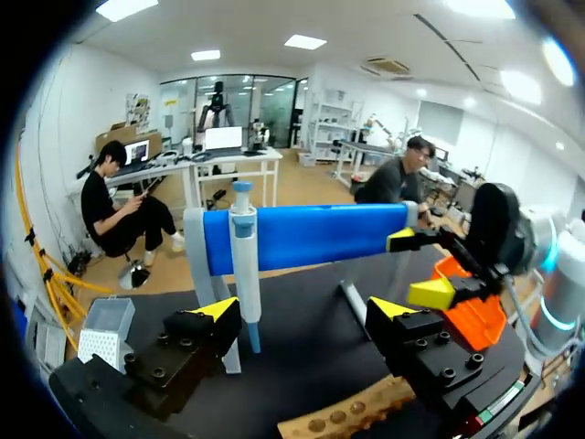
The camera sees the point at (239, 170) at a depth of 3.3 m.
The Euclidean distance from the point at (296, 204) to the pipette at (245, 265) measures 2.4 m.
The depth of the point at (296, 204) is 2.5 m.
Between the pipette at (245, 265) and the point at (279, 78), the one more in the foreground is the pipette at (245, 265).
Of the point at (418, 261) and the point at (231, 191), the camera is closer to the point at (418, 261).
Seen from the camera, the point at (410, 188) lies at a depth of 1.3 m.
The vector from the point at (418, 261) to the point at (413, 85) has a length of 4.8 m.
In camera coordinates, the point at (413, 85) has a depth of 3.0 m.
